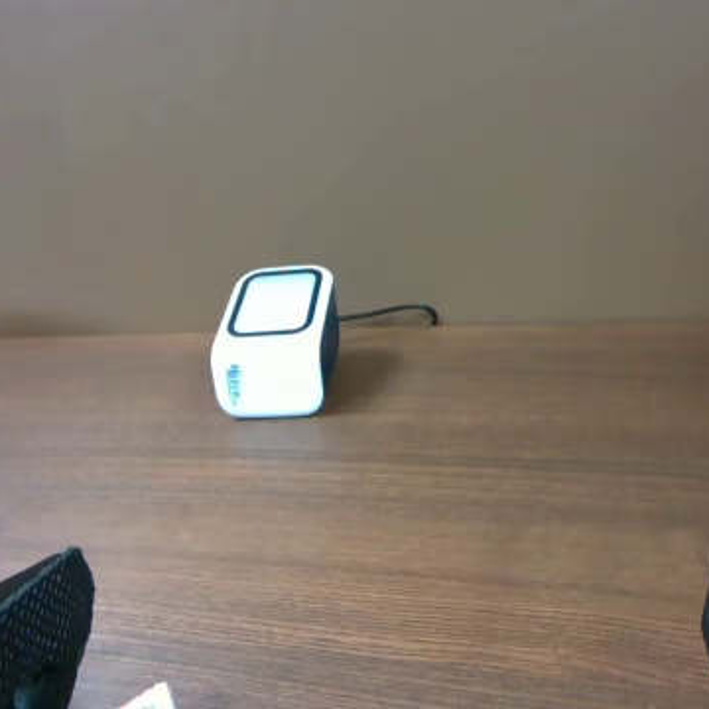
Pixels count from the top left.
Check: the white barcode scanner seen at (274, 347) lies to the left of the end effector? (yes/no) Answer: yes
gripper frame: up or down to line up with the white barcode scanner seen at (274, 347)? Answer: down
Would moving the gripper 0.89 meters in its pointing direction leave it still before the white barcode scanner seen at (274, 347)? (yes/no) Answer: no
